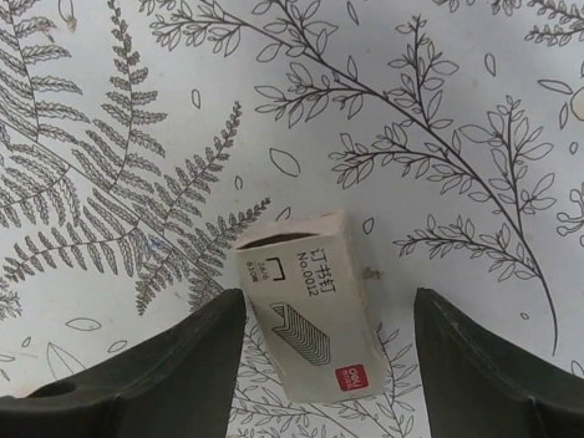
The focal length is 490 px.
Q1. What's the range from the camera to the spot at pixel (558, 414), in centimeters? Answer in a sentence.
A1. Seen from the camera, the spot at pixel (558, 414) lies at a depth of 5.1 centimeters.

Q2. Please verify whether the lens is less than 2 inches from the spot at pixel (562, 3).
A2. No

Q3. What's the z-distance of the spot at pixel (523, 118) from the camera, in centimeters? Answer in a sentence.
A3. The distance between the lens and the spot at pixel (523, 118) is 12.5 centimeters.

